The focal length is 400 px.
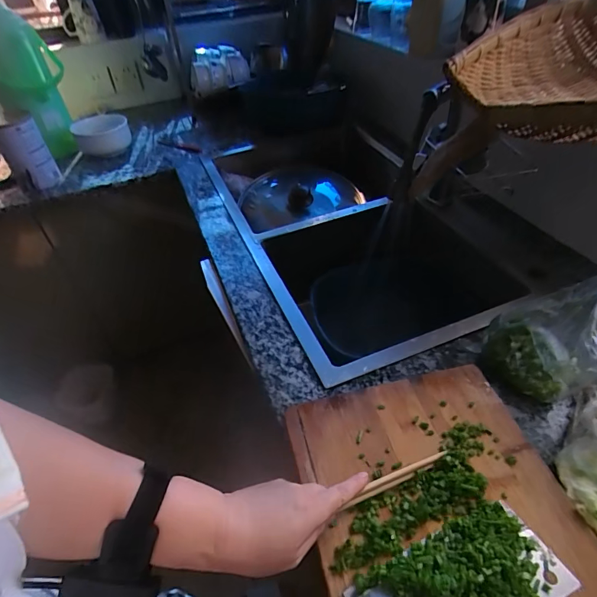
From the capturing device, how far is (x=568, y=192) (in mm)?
625

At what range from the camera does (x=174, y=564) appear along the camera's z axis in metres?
0.307

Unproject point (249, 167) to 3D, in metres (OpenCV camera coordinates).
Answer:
(-0.144, -0.383, 1.166)

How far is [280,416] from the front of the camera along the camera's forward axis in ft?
1.670

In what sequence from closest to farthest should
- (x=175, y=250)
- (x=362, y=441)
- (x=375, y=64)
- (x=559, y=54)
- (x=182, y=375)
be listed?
(x=362, y=441) < (x=559, y=54) < (x=375, y=64) < (x=175, y=250) < (x=182, y=375)

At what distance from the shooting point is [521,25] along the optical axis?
68.1cm

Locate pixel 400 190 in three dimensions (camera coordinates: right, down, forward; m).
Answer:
(0.168, -0.178, 0.658)

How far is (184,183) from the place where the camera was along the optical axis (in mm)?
1005

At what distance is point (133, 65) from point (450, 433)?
145.6 centimetres

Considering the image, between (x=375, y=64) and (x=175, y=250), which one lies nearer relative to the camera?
(x=375, y=64)

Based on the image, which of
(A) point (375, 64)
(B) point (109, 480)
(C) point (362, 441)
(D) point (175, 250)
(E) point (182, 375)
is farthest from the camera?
(E) point (182, 375)

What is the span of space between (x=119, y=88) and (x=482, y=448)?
153.7 cm

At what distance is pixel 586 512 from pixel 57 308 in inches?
54.64

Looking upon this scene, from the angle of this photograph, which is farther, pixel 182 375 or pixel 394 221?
pixel 182 375

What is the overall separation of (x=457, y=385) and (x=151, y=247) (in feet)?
3.197

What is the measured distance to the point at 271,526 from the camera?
1.050 ft

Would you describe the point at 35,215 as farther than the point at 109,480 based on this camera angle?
Yes

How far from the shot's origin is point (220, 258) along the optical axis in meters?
0.756

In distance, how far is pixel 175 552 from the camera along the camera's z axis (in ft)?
1.001

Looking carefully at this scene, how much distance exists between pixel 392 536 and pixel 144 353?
1.169 m

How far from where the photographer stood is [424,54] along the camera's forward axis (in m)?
0.927

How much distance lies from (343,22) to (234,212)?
2.634ft

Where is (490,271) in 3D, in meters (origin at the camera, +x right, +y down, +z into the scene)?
(0.343, -0.049, 0.714)
